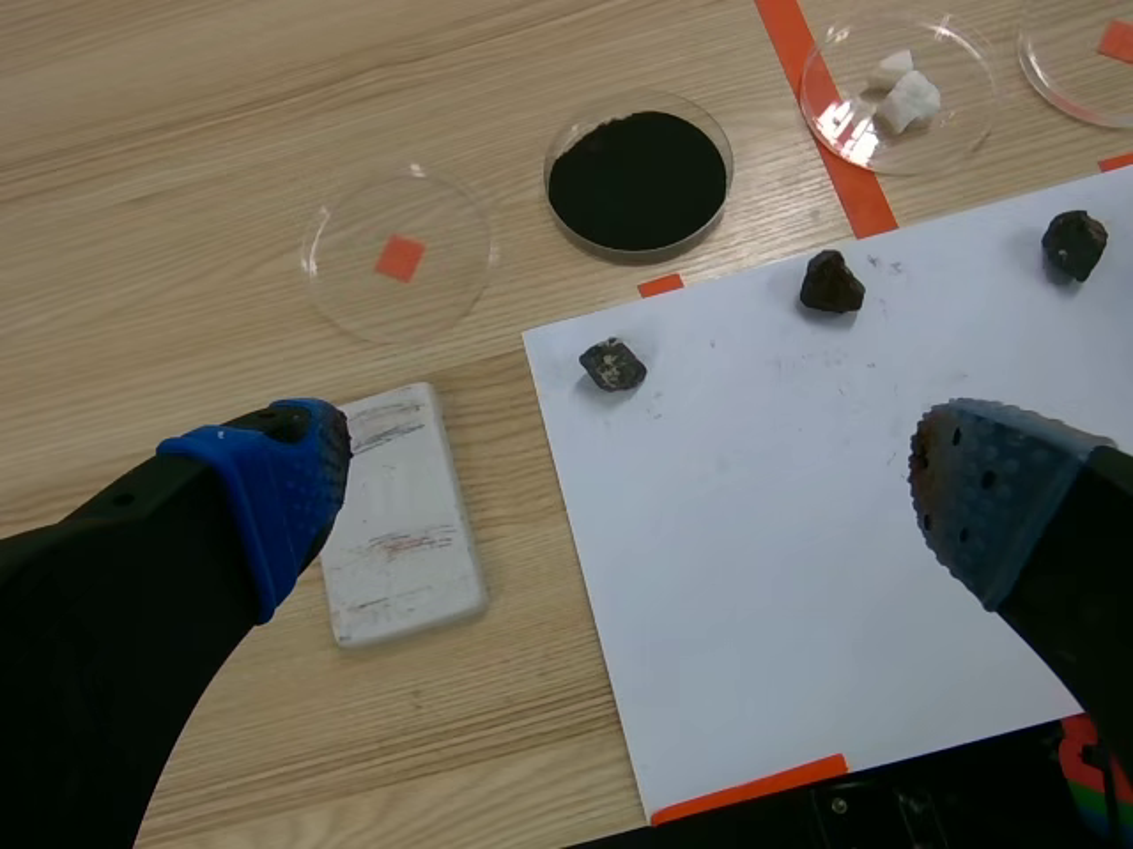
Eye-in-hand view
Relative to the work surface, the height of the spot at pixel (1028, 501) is 204 millimeters.
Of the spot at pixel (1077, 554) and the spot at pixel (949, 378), the spot at pixel (949, 378) is lower.
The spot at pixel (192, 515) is 216 millimeters above the work surface.
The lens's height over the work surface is 289 millimeters.
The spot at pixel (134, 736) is 218 millimeters above the work surface.
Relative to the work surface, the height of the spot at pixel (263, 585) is 201 millimeters.
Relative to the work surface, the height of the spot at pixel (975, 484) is 195 millimeters.
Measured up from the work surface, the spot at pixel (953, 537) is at 188 millimeters.
